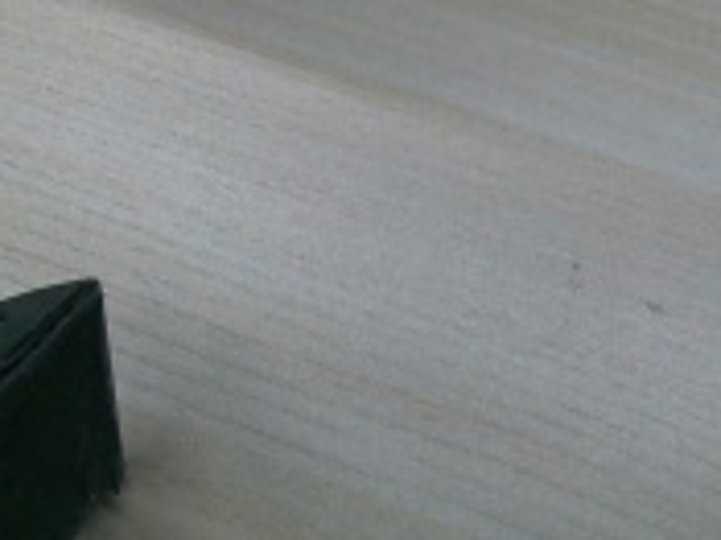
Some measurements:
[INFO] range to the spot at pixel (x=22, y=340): 74 millimetres.
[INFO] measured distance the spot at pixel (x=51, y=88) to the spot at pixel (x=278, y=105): 31 millimetres.
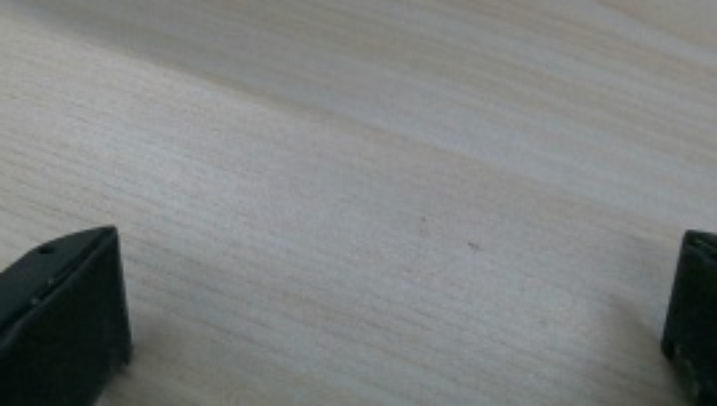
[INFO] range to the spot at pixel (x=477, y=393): 95 millimetres.
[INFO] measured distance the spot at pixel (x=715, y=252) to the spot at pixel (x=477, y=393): 41 millimetres.
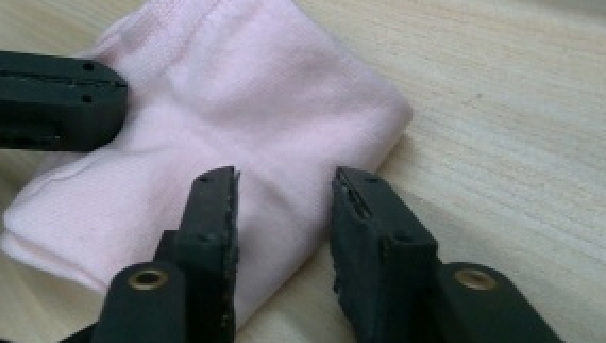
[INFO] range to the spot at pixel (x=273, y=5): 92 millimetres.
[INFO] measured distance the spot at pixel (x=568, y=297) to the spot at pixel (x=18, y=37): 220 millimetres.
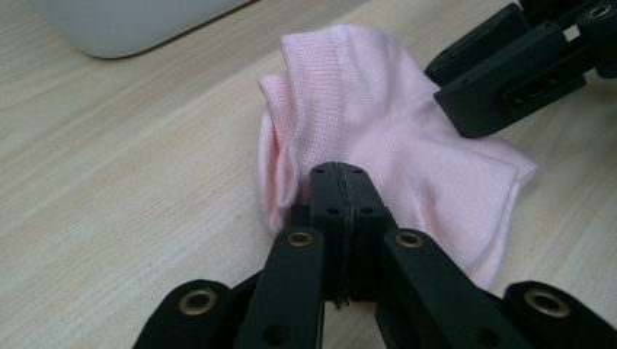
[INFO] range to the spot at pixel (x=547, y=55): 98 millimetres.
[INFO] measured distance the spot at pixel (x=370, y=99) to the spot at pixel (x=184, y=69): 105 millimetres.
